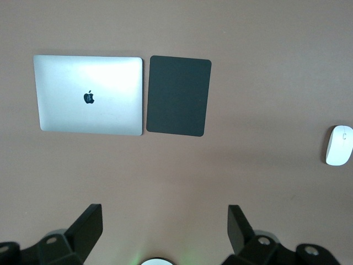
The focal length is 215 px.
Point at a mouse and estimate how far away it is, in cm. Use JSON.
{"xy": [339, 144], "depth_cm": 56.3}
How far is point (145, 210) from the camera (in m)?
0.66
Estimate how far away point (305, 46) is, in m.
0.54
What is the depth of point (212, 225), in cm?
66.1
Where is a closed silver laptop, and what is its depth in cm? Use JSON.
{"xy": [88, 96], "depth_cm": 59.4}
